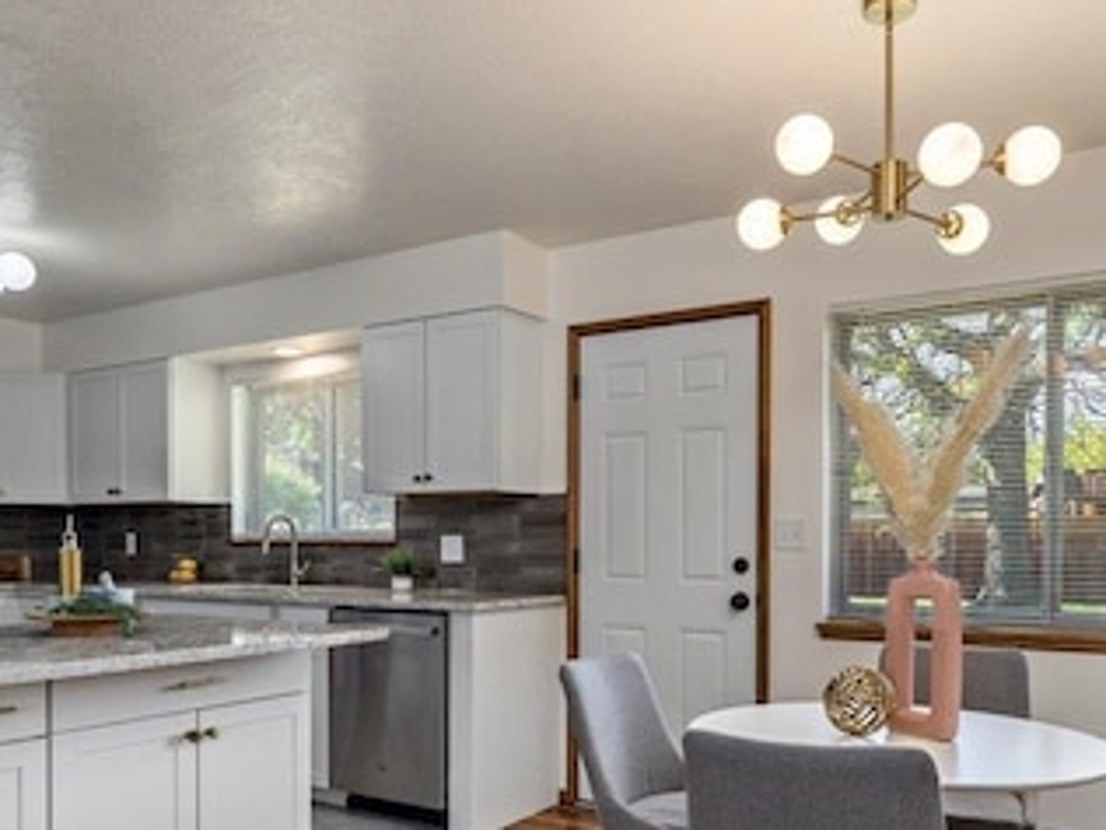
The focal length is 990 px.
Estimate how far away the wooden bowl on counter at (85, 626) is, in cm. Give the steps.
Opposite edges: (49, 624), (123, 624)
Actual size ~ 19.2 cm
Size in the image = 123 - 49 = 74 px
Distance from the camera = focal length * actual size / size in the image = 990 * 19.2 / 74 = 256.9 cm
